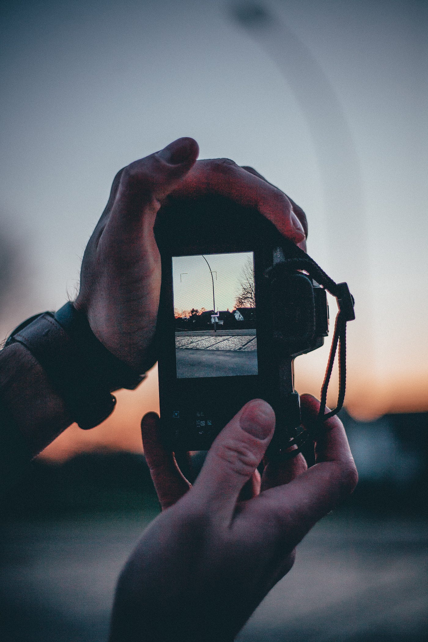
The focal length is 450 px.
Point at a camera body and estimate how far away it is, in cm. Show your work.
Position in the image: (230, 319)
Endpoints: (210, 444), (228, 200)
Span in pixels = √((228 − 210)² + (444 − 200)²) = 245 px
Actual span ≈ 12.5 cm
Depth = focal length × actual span / span in pixels = 450 × 12.5 / 245 = 23.0 cm
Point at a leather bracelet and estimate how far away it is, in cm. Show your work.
Position in the image: (75, 363)
Endpoints: (36, 315), (113, 409)
Span in pixels = √((113 − 36)² + (409 − 315)²) = 122 px
Actual span ≈ 6.8 cm
Depth = focal length × actual span / span in pixels = 450 × 6.8 / 122 = 25.1 cm
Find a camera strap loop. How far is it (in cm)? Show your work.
Position in the image: (339, 327)
Endpoints: (301, 250), (341, 407)
Span in pixels = √((341 − 301)² + (407 − 250)²) = 162 px
Actual span ≈ 7.8 cm
Depth = focal length × actual span / span in pixels = 450 × 7.8 / 162 = 21.7 cm
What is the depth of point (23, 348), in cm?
25.5
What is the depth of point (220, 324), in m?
0.232
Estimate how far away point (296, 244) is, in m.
0.237
